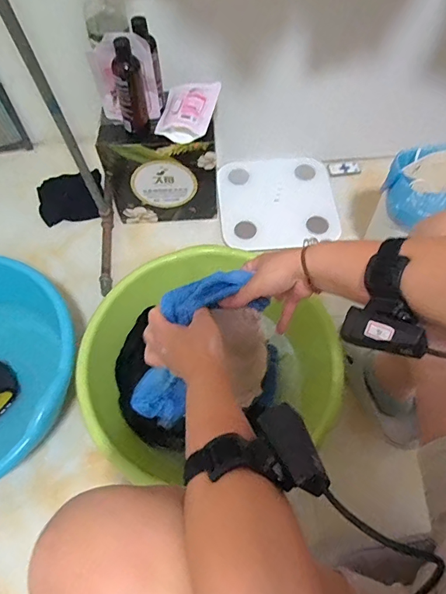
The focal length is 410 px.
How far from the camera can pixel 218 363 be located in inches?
16.16

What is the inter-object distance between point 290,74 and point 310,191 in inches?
13.68

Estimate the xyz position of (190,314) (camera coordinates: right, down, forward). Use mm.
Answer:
(-38, 21, 476)

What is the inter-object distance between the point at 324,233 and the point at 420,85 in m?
0.567

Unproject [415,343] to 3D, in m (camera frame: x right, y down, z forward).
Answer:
(0.165, 0.040, 0.349)

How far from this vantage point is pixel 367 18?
38.14 inches

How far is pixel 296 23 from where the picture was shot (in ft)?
3.245

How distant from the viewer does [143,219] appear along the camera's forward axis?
103.7 centimetres

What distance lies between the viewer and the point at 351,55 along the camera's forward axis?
42.38 inches

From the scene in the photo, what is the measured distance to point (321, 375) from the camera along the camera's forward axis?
0.849 metres

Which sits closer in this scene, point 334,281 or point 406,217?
point 334,281

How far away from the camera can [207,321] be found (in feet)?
1.499

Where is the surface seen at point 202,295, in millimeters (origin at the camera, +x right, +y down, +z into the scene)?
(-25, -2, 488)

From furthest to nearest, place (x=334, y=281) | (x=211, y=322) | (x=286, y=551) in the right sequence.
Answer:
(x=211, y=322) > (x=334, y=281) > (x=286, y=551)

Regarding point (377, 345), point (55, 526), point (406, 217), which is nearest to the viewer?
point (55, 526)

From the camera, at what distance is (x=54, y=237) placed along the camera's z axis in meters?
1.017

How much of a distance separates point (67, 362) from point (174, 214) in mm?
460

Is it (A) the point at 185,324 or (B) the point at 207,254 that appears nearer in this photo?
(A) the point at 185,324

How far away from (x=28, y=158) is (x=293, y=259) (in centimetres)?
102.5

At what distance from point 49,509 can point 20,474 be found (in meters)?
0.085

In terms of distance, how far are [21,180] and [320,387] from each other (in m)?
0.970

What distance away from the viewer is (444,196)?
2.404ft

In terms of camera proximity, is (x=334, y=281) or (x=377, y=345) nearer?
(x=377, y=345)
